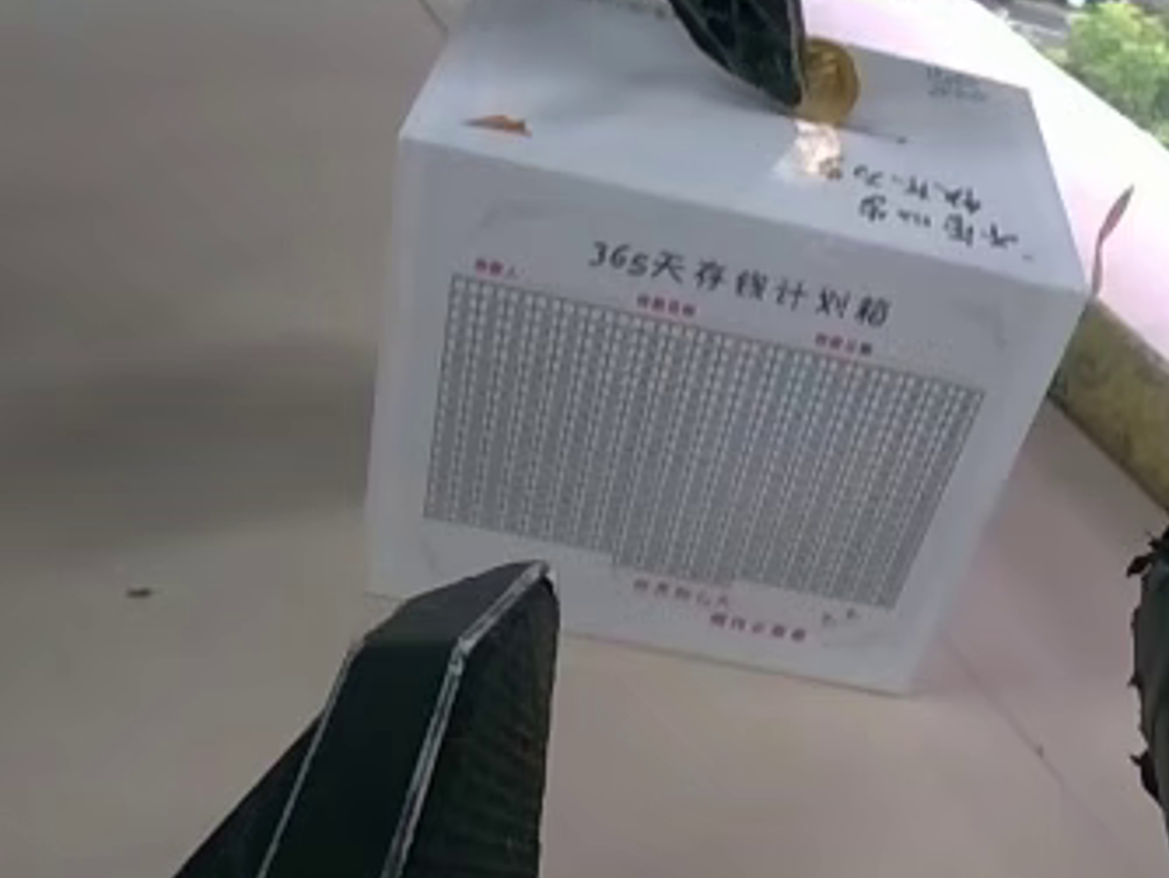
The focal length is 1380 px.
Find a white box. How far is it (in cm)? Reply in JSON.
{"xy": [722, 351], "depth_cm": 38.4}
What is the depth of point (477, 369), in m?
0.387
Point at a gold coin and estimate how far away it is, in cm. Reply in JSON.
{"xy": [834, 78], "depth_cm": 43.6}
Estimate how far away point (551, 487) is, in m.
0.412
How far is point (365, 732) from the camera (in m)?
0.072
